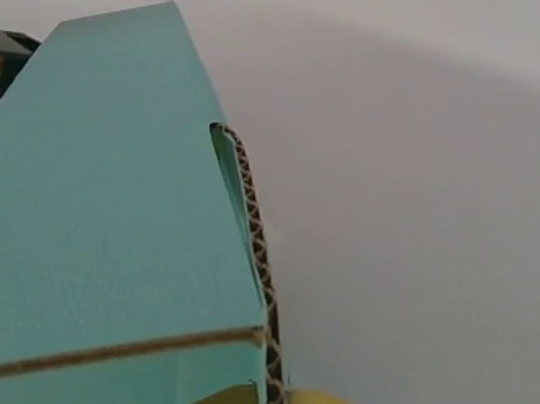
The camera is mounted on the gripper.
What's the distance to point <436, 203> from the camera position? No need to be exact. Don't use digits.
Answer: thirty-one centimetres
Point <102, 0> and point <436, 203>: distance? No need to be exact. Don't use digits.
Answer: twenty-nine centimetres
How far into the scene is point <429, 146>, counting from the camera? No need to be exact. Don't use digits.
Answer: thirty-two centimetres
Please give distance of point <310, 110> from point <465, 166>. No need to be exact. Don't use digits.
Answer: nine centimetres
Depth of point <465, 166> from the viewer? No need to be exact. Don't use digits.
Answer: thirty-one centimetres
Of point <310, 110> and point <473, 228>, which one is farther from the camera?
Answer: point <310, 110>
